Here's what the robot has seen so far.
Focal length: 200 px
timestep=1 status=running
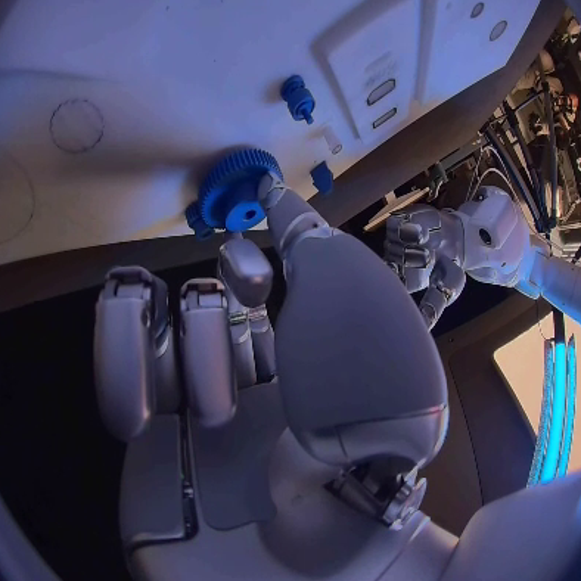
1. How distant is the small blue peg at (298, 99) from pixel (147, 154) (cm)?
approx. 7.8 cm
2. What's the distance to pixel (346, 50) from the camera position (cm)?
approx. 6.3 cm
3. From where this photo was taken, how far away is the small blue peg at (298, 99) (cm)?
approx. 7.8 cm
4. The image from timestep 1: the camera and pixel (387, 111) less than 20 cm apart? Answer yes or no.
yes
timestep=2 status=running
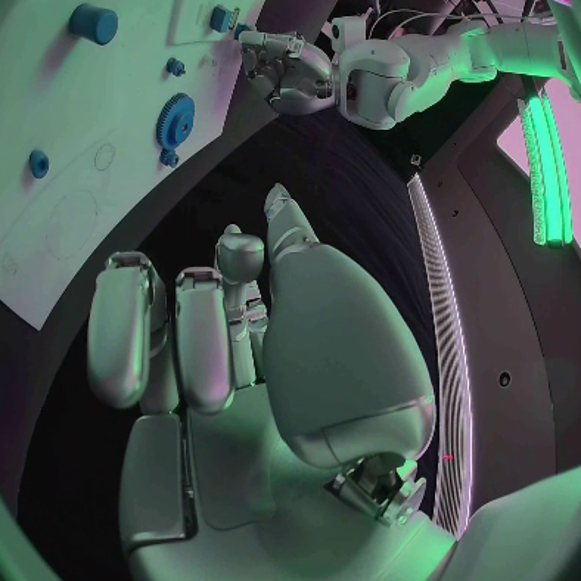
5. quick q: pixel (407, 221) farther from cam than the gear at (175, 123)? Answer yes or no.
yes
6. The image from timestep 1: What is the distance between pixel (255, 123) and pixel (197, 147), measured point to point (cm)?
approx. 3.5 cm
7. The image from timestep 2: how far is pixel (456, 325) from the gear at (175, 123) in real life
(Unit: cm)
approx. 174.3 cm
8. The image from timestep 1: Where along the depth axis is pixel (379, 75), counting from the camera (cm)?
approx. 8.3 cm
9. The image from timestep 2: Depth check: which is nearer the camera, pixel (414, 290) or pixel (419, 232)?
pixel (414, 290)
